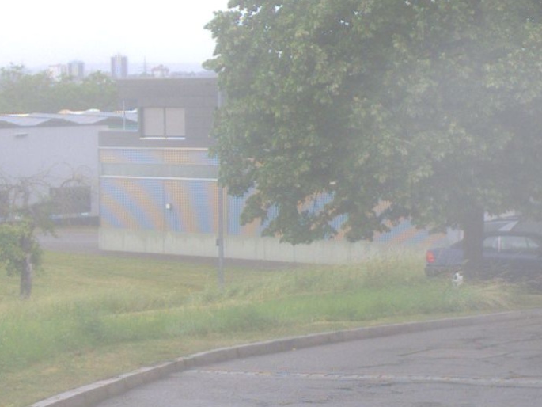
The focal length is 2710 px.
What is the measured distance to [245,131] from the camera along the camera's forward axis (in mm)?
50642

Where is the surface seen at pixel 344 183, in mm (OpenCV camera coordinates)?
(1277, -344, 47306)

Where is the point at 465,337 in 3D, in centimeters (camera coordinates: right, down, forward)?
(253, 174, 3531)

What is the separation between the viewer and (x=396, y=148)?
46.2 meters

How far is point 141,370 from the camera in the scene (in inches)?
1012

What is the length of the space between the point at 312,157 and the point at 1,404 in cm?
2712

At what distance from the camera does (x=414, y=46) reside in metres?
48.3

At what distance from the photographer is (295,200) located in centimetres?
4749

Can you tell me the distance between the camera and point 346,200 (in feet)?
156

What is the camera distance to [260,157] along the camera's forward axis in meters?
49.1

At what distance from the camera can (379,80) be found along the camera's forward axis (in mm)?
48083

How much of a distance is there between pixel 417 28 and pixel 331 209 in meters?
3.51

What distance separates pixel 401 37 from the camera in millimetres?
48084

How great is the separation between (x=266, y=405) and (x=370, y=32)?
2752 centimetres

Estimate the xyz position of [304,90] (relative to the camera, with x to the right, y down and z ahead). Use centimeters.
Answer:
(59, -197, 4786)
